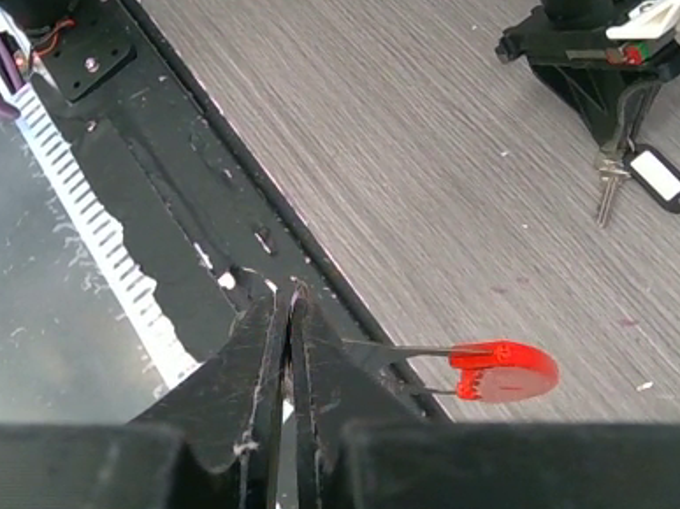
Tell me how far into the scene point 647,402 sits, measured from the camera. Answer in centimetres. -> Close to 38.3 centimetres.
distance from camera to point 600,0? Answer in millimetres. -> About 310 millimetres.
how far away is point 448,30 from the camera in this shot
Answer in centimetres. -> 46.9 centimetres.
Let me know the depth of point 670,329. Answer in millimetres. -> 389 millimetres.
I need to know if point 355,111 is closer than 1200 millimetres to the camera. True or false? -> true
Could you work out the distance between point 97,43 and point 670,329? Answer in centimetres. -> Straight line: 45.8 centimetres.
